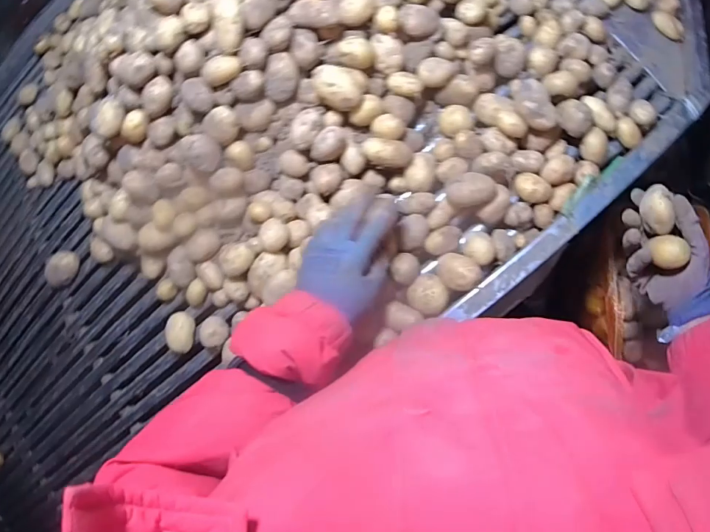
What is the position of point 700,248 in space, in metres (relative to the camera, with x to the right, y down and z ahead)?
(0.370, -0.012, 0.382)

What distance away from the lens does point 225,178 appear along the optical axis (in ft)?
1.774

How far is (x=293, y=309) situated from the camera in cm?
43.8

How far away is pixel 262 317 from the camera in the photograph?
1.384 ft

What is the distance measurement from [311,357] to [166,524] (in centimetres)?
23.8

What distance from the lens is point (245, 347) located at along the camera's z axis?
39.7 centimetres

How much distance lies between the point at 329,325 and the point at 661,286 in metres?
0.367

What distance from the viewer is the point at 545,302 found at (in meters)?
0.919

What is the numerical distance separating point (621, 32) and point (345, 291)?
0.572m

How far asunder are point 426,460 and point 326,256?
0.984 feet

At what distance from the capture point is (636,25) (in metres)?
0.531

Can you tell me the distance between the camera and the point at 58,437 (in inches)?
26.75

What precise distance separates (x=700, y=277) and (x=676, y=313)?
0.160 feet

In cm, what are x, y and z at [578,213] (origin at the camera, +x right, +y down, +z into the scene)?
(26.3, -5.9, 48.3)

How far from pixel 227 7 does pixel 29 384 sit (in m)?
0.776

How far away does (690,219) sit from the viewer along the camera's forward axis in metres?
0.383

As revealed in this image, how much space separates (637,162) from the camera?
0.484 metres

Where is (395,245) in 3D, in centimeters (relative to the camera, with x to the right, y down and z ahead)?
(4.8, -2.5, 54.4)
